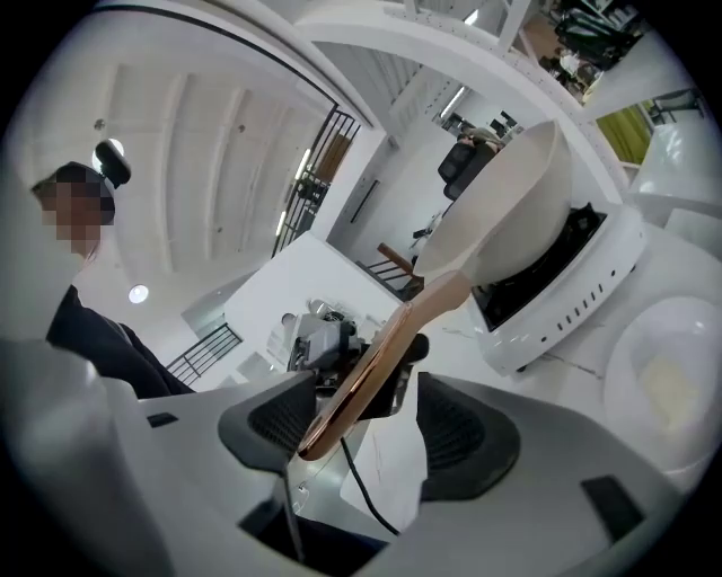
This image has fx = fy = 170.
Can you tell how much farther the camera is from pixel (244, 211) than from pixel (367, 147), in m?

Pixel (244, 211) is farther from the camera than pixel (367, 147) by 2.55 m.

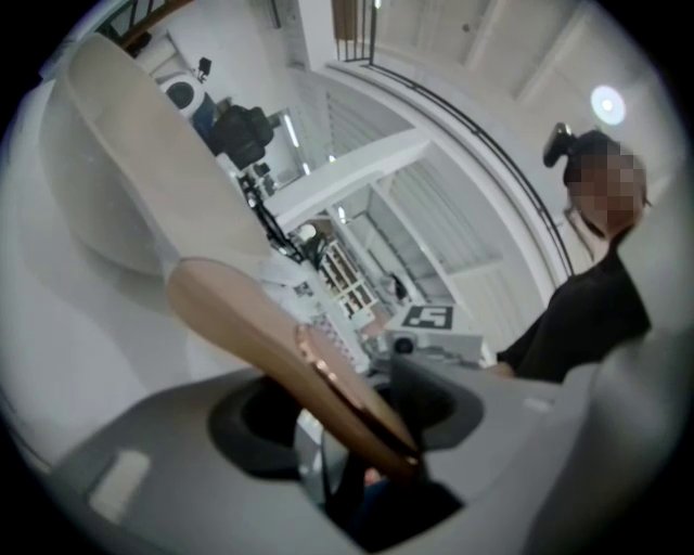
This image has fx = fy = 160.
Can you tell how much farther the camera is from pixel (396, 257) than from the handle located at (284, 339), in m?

Pixel (396, 257) is farther from the camera than the handle located at (284, 339) by 1.63 m.

